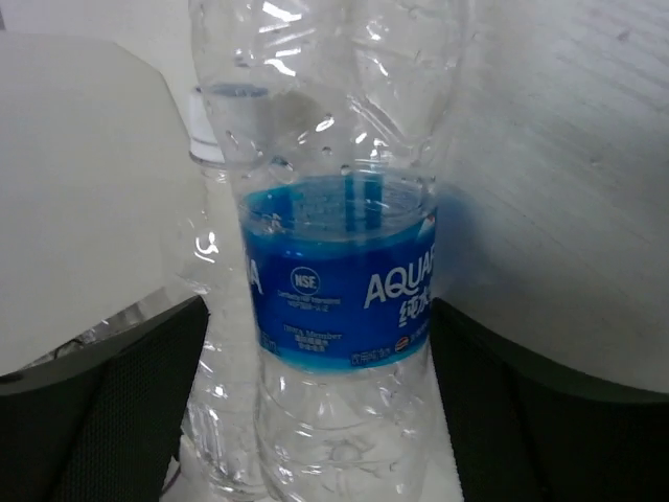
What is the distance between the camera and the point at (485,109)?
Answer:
The point at (485,109) sits about 0.115 m away.
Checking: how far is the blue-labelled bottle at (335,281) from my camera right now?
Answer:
The blue-labelled bottle at (335,281) sits about 0.101 m away.
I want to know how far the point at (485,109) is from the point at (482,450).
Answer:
~0.090 m
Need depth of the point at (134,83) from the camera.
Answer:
Roughly 0.218 m from the viewpoint.
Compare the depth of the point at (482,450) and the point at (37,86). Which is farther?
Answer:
It's the point at (37,86).
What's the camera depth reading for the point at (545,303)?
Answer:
Roughly 0.124 m.
